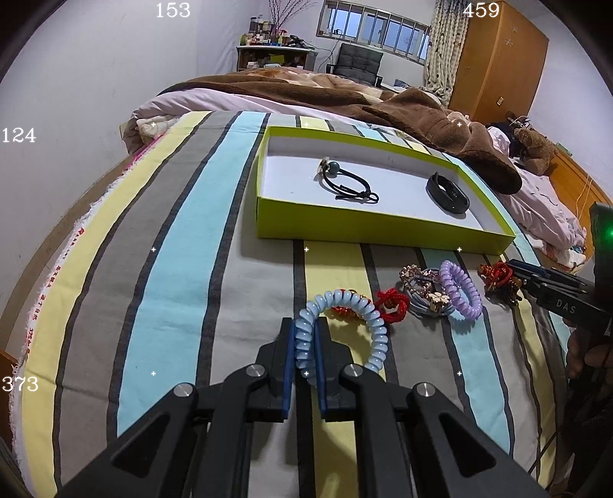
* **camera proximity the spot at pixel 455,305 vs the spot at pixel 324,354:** the spot at pixel 324,354
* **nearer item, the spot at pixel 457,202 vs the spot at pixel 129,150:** the spot at pixel 457,202
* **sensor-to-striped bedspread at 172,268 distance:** 14 cm
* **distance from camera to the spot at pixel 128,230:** 15 cm
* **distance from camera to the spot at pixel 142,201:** 17 cm
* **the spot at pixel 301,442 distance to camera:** 9 cm
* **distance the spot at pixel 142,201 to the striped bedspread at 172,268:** 9 cm
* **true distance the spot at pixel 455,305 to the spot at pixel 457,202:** 18 cm
